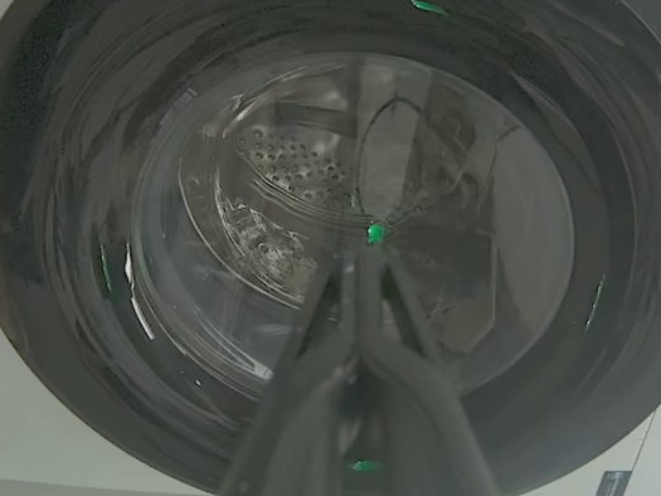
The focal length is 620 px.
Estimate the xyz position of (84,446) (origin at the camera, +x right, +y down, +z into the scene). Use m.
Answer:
(-0.237, 0.192, 0.617)

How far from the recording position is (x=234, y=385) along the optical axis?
518 mm

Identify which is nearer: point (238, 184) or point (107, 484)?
point (238, 184)

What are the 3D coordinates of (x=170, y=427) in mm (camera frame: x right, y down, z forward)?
(-131, 147, 521)

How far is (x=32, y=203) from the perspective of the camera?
0.42 meters

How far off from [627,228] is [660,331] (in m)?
0.09

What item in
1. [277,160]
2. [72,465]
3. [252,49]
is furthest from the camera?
[72,465]

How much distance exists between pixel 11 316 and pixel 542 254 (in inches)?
15.15

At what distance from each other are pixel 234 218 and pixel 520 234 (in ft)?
0.71

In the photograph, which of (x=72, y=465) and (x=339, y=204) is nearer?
(x=339, y=204)

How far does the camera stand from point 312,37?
0.35 m

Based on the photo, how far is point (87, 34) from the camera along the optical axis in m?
0.34

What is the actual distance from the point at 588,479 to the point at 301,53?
502mm

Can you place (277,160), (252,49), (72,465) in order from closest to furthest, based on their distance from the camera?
(252,49) < (277,160) < (72,465)

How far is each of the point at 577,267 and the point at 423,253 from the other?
0.12m

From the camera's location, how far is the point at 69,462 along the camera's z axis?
2.089 ft

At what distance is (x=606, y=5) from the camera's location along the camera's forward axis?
304mm

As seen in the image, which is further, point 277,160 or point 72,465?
point 72,465

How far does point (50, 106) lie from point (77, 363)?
0.688ft

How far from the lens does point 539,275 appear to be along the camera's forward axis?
437 millimetres

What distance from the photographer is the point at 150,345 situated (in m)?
0.49

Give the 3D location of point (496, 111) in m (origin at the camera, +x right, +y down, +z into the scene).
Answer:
(0.103, -0.085, 0.376)

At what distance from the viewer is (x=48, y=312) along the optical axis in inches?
18.32
